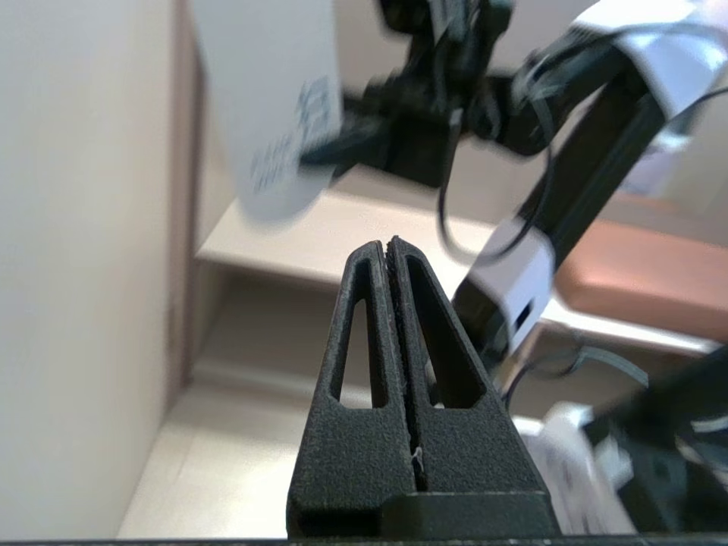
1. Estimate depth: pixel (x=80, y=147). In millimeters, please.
Roughly 503 mm
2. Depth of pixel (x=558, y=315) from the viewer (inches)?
Roughly 43.4 in
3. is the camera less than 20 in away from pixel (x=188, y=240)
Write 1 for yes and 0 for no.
0
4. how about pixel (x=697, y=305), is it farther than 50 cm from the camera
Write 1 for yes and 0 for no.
1
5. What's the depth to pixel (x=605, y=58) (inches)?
Roughly 16.6 in
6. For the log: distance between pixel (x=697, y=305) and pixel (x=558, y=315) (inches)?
Roughly 11.5 in
